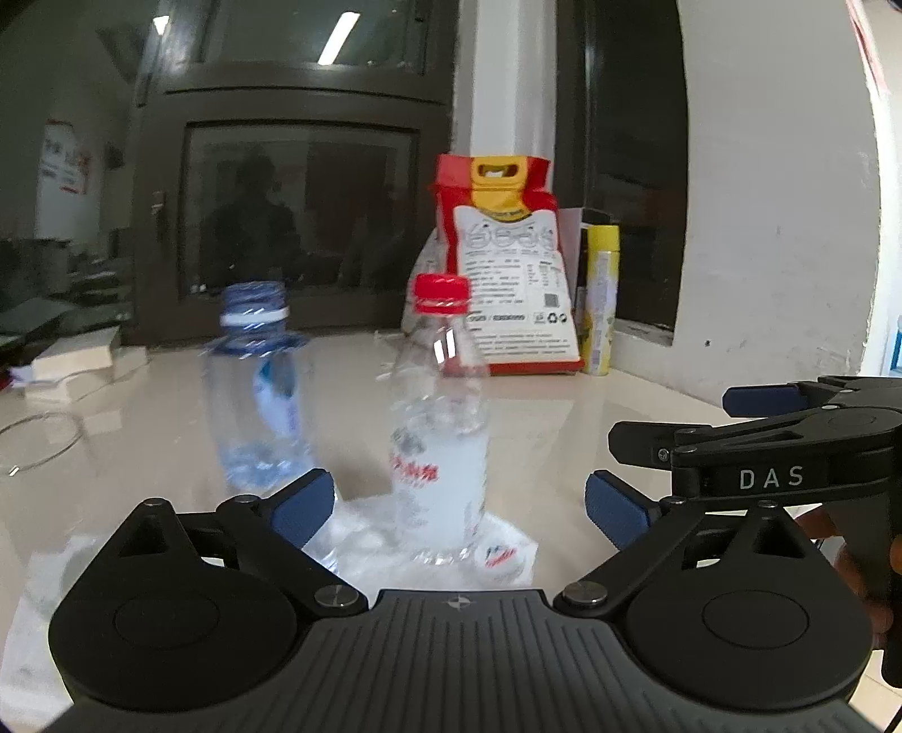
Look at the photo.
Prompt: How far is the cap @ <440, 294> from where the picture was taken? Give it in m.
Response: 0.220 metres

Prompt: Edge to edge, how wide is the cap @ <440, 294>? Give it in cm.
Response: 3.0 centimetres

